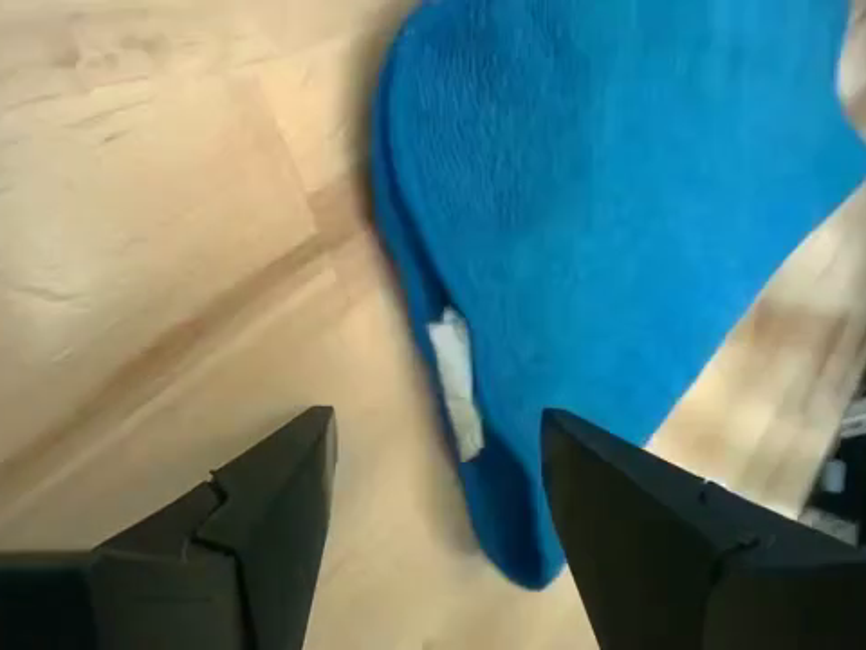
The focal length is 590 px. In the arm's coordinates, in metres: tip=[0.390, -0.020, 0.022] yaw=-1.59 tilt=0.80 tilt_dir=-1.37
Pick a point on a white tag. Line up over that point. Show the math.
White tag: at (455, 380)
Going straight down, the gripper lands at: (381, 414)
Gap right in the picture ≈ 0.016 m
Gap up in the picture ≈ 0.005 m
Picture right, in the arm's axes = (cos(yaw), sin(yaw)) = (cos(-1.59), sin(-1.59)) = (-0.019, -1.000)
Picture up, in the arm's axes = (-sin(yaw), cos(yaw)) = (1.000, -0.019)
Move = gap right * picture right + gap up * picture up = 0.016 * (-0.019, -1.000) + 0.005 * (1.000, -0.019) = (0.005, -0.016) m
Target = tip + move = (0.390, -0.020) + (0.005, -0.016) = (0.395, -0.036) m
Distance to move = sqrt(0.005^2 + (-0.016)^2) = 0.017 m
Lined up already (within 0.02 m)? 0.017 < 0.02, so yes
